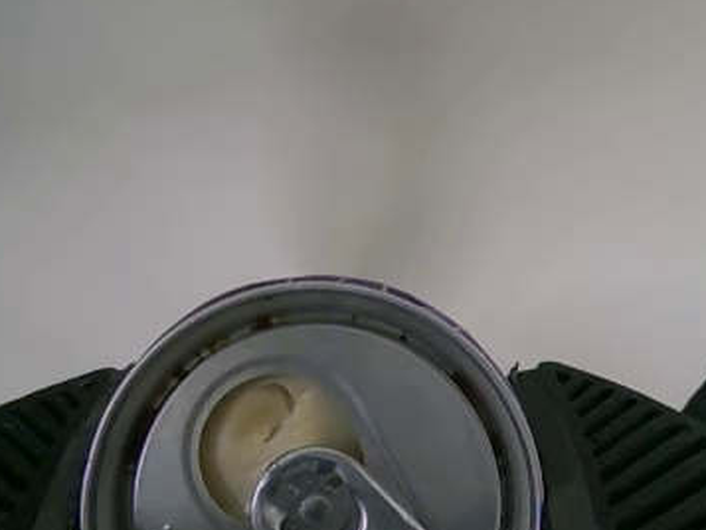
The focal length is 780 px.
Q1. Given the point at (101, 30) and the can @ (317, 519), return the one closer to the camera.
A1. The can @ (317, 519)

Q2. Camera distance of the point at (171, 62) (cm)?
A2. 32.6 centimetres

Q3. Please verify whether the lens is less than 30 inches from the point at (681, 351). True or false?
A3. True

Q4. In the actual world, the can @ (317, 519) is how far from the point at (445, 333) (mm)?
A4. 27 millimetres

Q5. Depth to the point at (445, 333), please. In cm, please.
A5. 9.4 centimetres

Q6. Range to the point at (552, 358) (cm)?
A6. 32.1 centimetres

